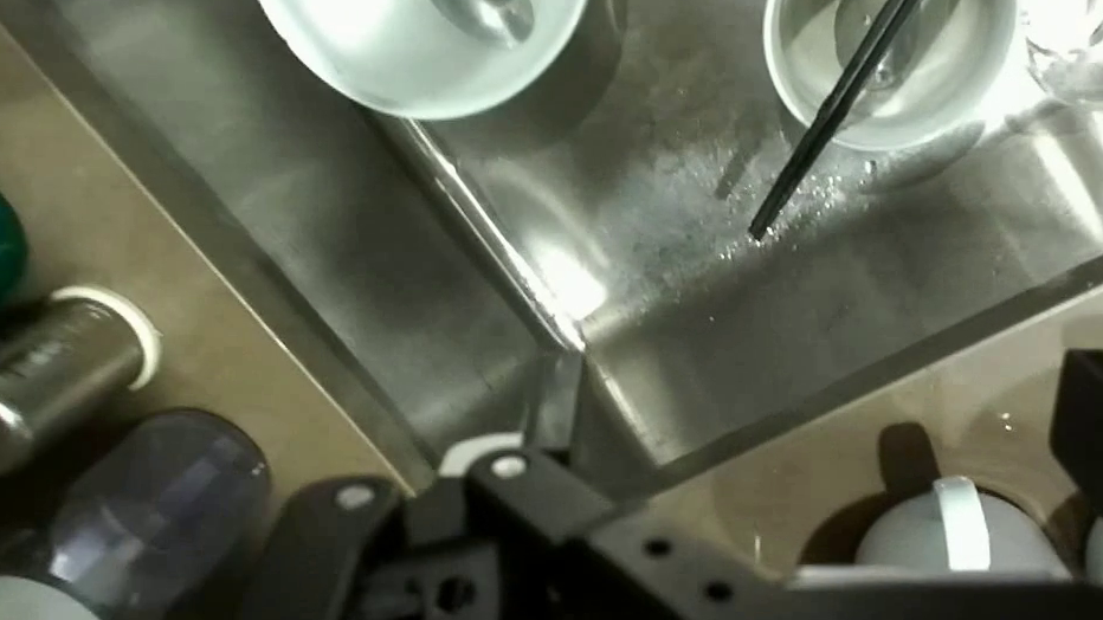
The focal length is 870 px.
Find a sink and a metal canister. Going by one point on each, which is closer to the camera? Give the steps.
Sink: pixel (754, 333), depth ~ 51.8 cm
Metal canister: pixel (33, 383), depth ~ 31.1 cm
Compare the depths: 31.1 < 51.8
Answer: metal canister
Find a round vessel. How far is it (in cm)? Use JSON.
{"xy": [949, 91], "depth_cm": 41.7}
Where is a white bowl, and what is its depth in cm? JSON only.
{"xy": [340, 26], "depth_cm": 42.8}
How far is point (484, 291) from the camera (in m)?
0.51
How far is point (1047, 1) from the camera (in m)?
0.43
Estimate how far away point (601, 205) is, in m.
0.51
